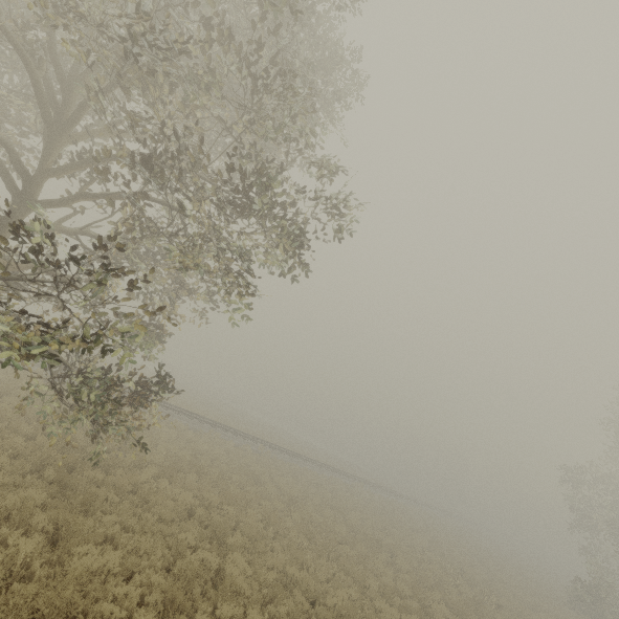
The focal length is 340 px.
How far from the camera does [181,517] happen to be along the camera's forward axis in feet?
37.7

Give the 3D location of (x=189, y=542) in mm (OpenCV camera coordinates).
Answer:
(-3438, 6642, 9924)

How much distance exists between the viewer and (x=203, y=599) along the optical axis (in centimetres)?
819

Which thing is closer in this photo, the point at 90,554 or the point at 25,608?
the point at 25,608

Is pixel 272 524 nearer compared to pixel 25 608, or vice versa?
pixel 25 608

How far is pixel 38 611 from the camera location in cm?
591

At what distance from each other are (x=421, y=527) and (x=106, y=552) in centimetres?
3097

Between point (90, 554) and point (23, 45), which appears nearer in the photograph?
point (90, 554)

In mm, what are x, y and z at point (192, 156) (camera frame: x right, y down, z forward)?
(-2354, -3091, 6719)

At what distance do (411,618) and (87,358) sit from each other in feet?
46.1

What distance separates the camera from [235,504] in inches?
570

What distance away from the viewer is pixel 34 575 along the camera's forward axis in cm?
667

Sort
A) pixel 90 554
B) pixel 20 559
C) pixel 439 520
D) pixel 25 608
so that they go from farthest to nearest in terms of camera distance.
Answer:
pixel 439 520 > pixel 90 554 > pixel 20 559 > pixel 25 608

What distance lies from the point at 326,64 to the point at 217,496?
641 inches

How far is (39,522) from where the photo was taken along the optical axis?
761cm

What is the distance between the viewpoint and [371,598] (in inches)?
484

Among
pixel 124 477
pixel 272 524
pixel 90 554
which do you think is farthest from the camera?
pixel 272 524

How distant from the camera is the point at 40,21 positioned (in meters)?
7.04

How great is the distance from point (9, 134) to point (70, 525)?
12.0 meters

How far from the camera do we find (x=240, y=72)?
698cm

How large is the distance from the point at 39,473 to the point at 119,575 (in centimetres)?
471
